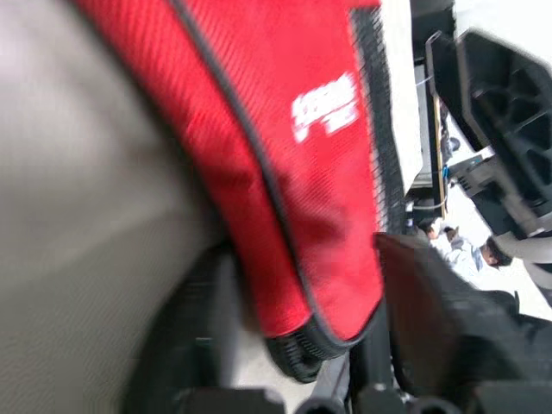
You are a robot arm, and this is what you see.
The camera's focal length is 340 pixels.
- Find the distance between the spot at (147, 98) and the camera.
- Approximately 3.3 inches
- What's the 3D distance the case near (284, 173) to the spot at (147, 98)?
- Approximately 1.5 inches
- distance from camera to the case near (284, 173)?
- Approximately 3.6 inches
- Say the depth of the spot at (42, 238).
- Approximately 2.7 inches
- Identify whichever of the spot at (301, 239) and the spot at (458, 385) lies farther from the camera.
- The spot at (301, 239)
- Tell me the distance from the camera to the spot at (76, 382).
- Approximately 3.0 inches
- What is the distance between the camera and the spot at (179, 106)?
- Approximately 3.1 inches
